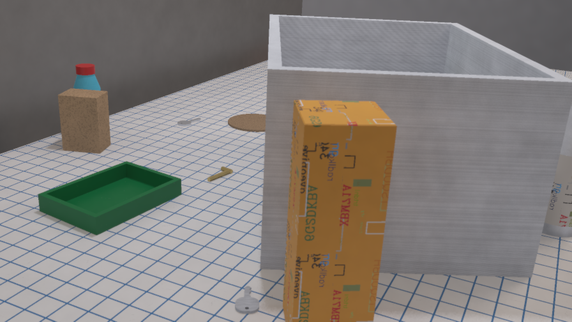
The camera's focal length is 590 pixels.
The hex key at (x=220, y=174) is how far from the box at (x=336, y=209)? 423 millimetres
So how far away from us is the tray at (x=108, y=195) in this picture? 793 millimetres
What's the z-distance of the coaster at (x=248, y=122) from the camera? 1117 millimetres
